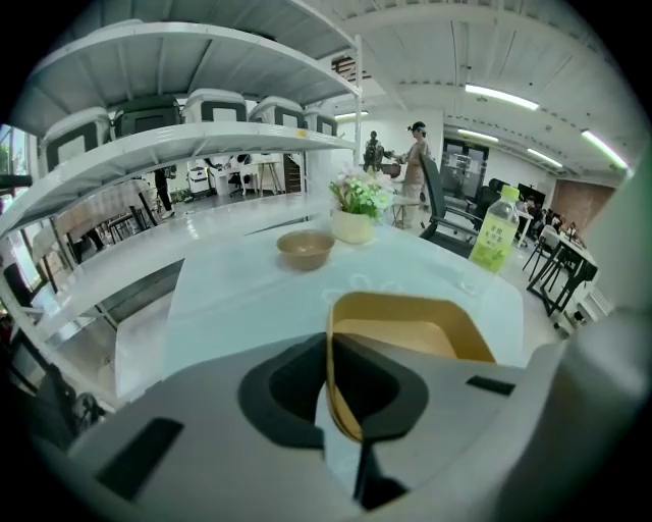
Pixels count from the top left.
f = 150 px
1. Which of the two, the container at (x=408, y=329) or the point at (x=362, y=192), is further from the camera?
The point at (x=362, y=192).
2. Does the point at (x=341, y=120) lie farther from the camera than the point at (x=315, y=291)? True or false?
True.
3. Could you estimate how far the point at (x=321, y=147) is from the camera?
Approx. 988 millimeters.
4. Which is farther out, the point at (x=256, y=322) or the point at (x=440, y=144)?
The point at (x=440, y=144).
